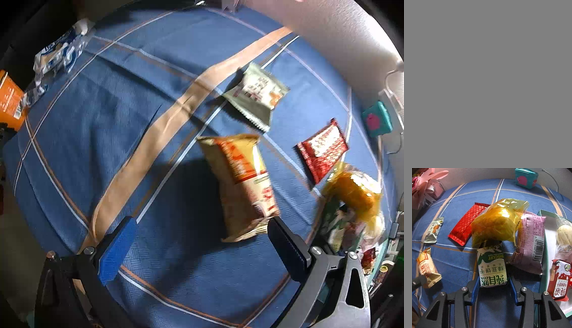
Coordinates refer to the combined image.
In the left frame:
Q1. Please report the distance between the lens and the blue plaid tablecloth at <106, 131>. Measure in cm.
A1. 14 centimetres

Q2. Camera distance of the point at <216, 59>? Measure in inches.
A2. 7 inches

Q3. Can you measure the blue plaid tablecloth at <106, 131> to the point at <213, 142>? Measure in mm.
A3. 116 millimetres

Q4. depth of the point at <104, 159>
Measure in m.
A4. 0.14 metres

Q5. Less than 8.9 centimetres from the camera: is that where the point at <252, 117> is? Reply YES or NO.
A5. NO

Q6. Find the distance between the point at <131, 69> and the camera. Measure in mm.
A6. 155 millimetres

